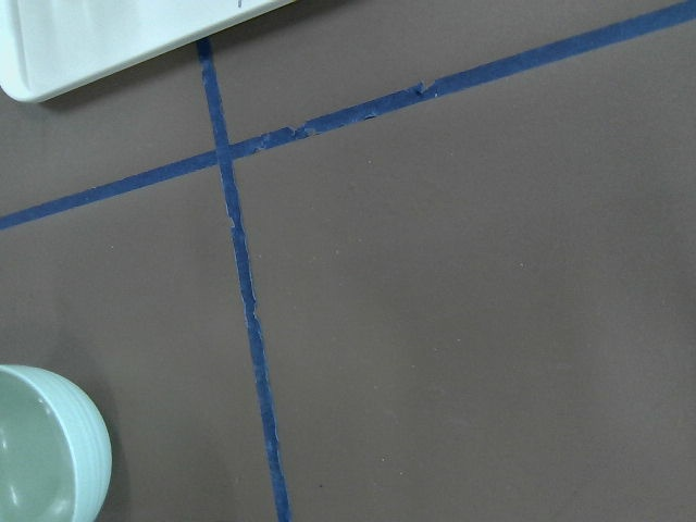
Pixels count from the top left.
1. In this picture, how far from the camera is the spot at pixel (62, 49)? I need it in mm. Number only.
364
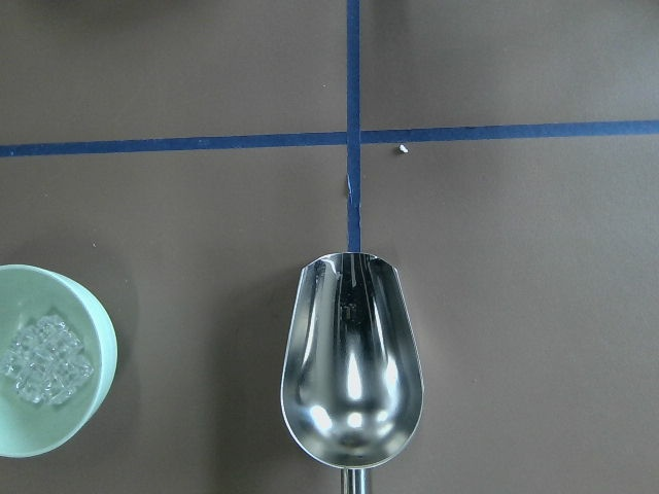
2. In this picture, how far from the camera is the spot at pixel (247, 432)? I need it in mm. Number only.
373
